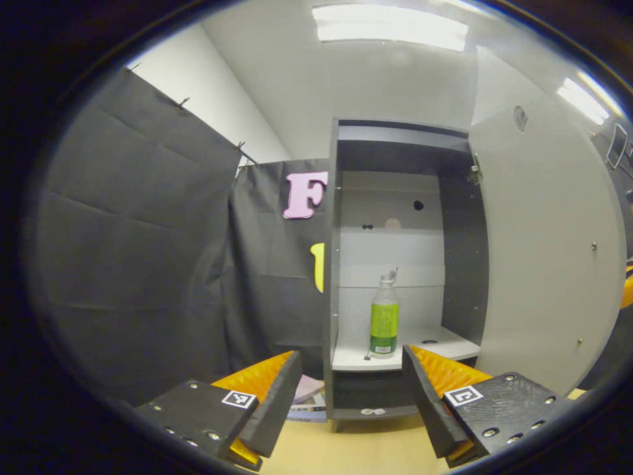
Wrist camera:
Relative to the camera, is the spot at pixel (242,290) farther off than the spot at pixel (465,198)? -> yes
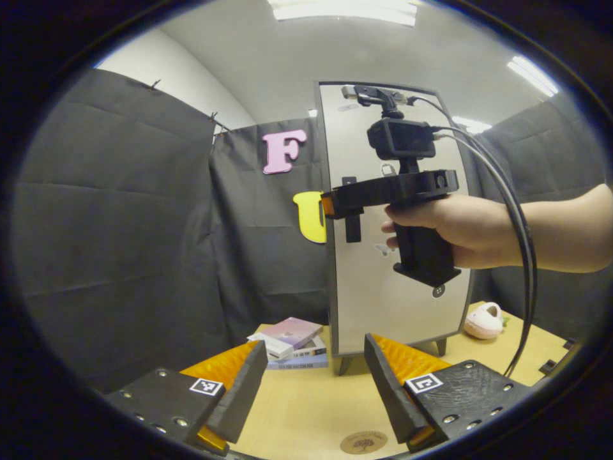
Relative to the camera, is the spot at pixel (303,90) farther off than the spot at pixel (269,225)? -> yes
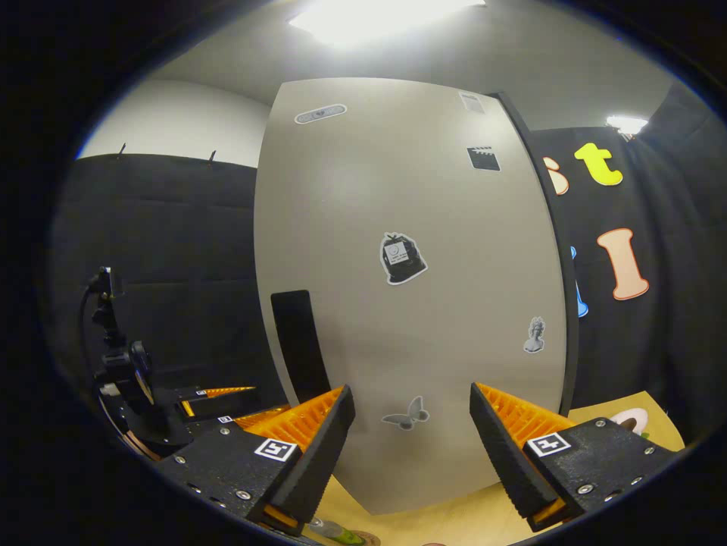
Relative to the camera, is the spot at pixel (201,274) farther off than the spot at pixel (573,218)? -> no
